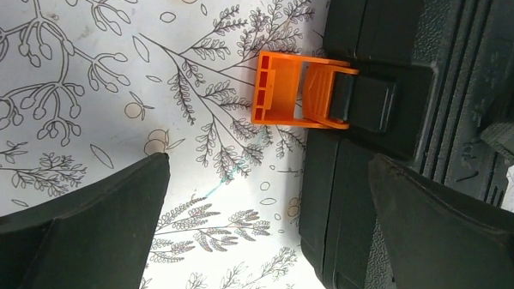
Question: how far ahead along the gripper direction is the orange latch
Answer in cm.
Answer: Approximately 4.4cm.

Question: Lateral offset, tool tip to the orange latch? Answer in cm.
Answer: 0.5cm to the right, more or less.

